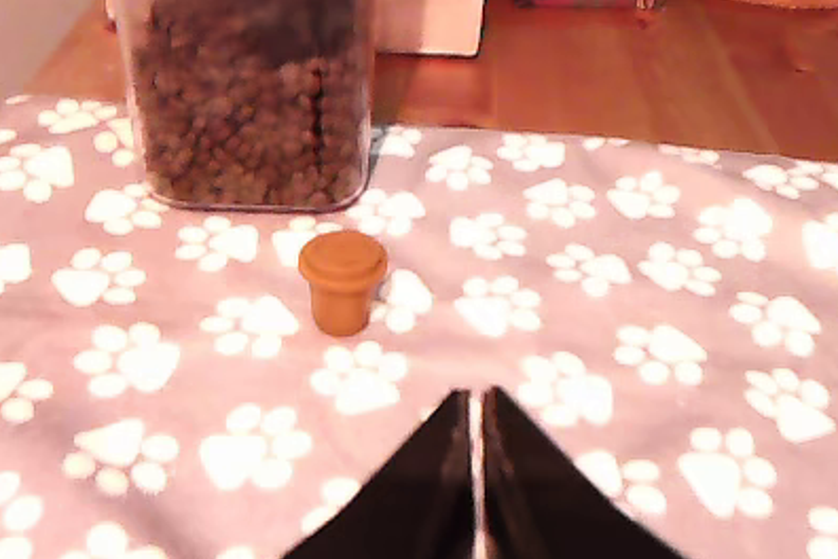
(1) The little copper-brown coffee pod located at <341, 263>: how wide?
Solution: ~2.3 cm.
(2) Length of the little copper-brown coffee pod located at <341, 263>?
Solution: ~3.6 cm.
